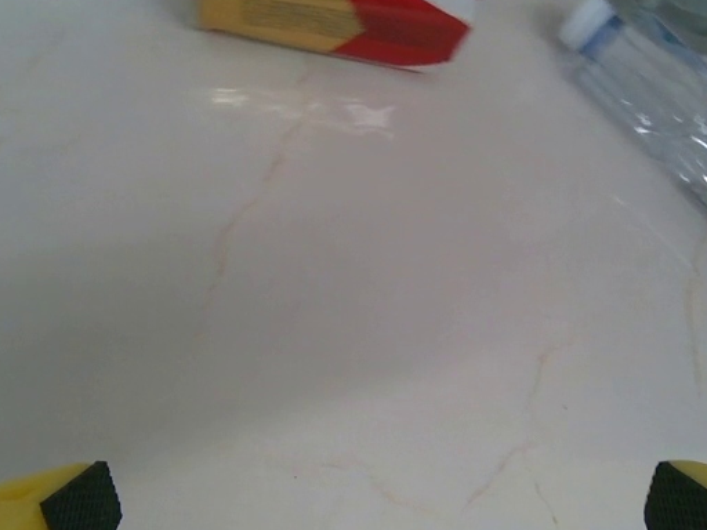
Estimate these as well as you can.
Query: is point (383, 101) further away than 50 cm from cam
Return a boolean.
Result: false
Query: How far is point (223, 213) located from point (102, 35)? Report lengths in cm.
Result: Just about 11.0 cm.
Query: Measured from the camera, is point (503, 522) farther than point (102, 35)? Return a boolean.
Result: false
